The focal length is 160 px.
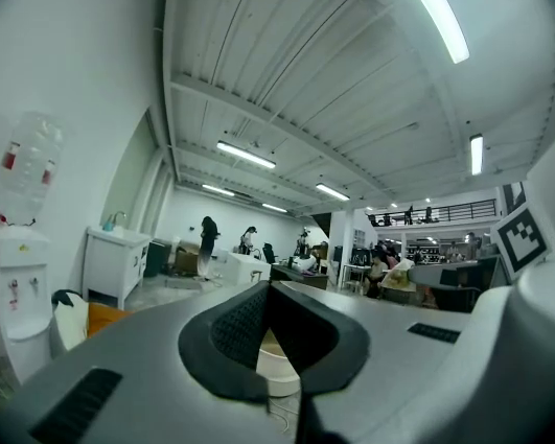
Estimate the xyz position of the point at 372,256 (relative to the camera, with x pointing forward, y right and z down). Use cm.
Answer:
(434.0, 281.5, 106.9)

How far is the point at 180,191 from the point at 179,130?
2596 mm

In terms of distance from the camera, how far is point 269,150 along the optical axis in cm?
298.1

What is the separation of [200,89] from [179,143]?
1.925 m

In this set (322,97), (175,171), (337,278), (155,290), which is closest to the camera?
(322,97)

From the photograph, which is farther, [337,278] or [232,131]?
[337,278]

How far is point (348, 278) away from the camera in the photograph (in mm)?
4704

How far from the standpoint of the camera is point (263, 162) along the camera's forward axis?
9.285 ft

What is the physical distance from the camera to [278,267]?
2403 millimetres

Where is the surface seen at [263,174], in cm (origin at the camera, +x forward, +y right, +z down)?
(396.0, -34.9, -122.6)

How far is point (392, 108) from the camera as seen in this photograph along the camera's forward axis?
1451mm

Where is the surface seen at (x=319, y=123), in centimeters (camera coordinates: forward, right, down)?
(204.3, 64.4, -144.5)

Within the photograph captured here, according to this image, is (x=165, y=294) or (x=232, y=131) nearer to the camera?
(x=165, y=294)

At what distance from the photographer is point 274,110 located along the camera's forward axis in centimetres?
190.0

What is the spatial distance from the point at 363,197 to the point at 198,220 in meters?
5.058

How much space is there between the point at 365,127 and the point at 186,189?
514.5 centimetres

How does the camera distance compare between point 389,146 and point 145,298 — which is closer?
point 145,298

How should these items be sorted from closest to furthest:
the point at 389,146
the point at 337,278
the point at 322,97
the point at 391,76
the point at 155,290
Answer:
the point at 391,76
the point at 322,97
the point at 155,290
the point at 389,146
the point at 337,278

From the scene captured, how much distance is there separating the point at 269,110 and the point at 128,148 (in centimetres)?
204.5

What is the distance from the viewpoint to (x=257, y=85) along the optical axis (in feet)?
4.904

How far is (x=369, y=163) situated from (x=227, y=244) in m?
4.707

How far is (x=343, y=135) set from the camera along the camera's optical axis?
7.189 feet

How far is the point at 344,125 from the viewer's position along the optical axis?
1.982 meters
